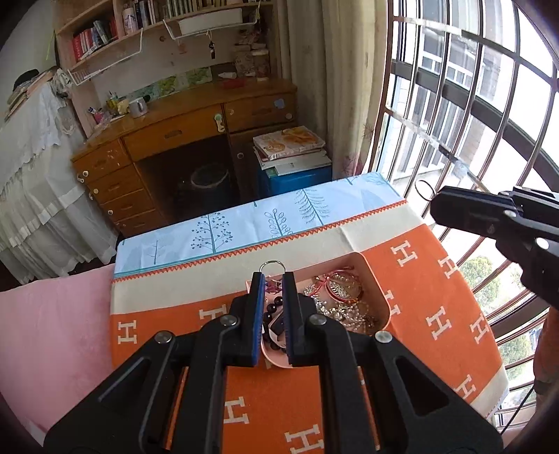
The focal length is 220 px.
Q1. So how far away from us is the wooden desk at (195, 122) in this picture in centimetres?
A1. 84.9

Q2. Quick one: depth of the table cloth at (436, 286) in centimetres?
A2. 28.8

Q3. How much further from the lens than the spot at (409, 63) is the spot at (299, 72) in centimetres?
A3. 33.5

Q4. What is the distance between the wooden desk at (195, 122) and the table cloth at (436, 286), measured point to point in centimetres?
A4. 101.5

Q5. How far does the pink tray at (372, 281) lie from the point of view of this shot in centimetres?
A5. 27.9

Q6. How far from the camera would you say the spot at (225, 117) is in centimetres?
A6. 87.6

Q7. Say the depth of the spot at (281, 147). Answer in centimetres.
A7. 78.9

